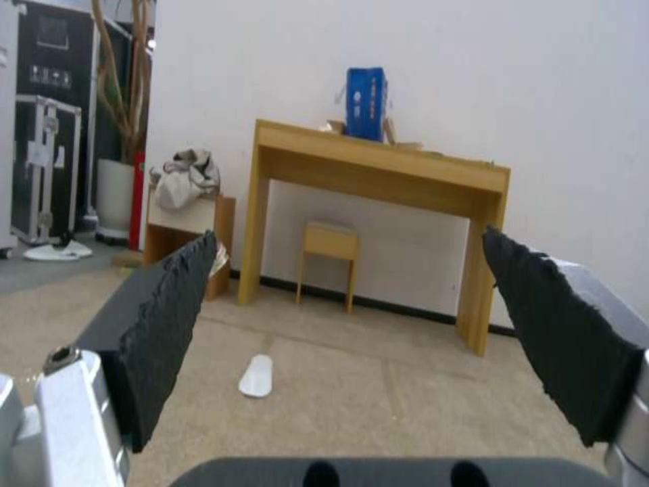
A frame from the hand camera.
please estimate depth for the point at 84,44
2561 millimetres.
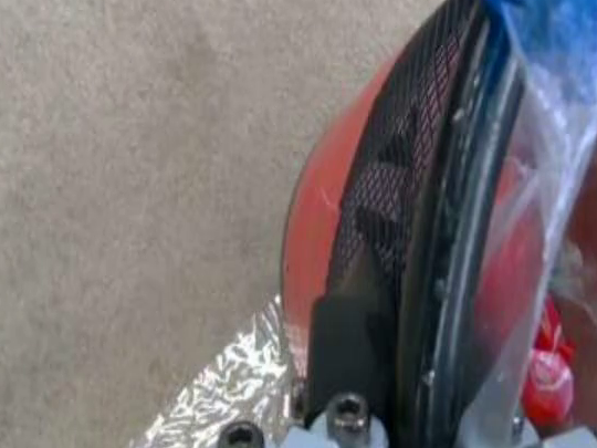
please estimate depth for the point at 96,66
451 millimetres.
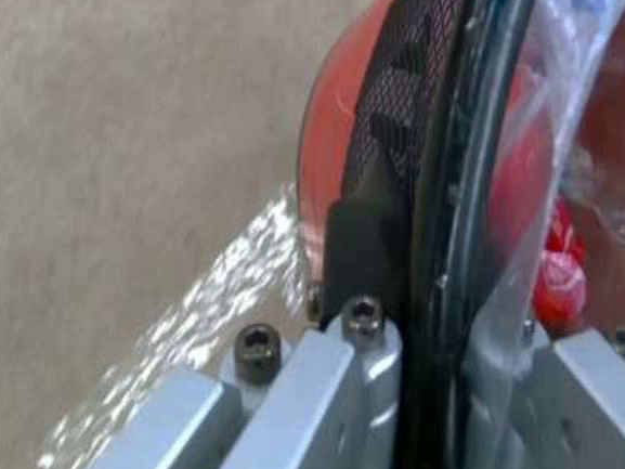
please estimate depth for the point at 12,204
407 millimetres.
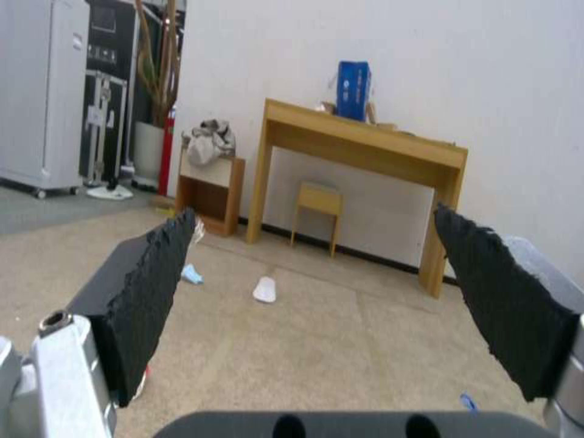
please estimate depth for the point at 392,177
2403 millimetres.
